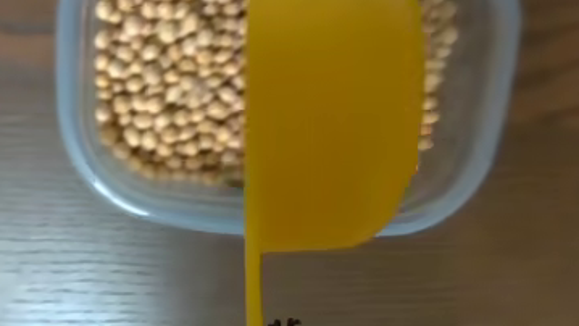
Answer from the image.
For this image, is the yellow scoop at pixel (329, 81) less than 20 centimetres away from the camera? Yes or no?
yes
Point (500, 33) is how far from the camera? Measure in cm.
About 19.9 centimetres from the camera.
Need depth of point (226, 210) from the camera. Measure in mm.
I'd say 197 millimetres.
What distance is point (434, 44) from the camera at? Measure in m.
It's roughly 0.217 metres from the lens.
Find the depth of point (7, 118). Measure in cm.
Point (7, 118) sits about 23.0 centimetres away.
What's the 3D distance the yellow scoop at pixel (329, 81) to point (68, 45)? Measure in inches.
roughly 4.2 inches
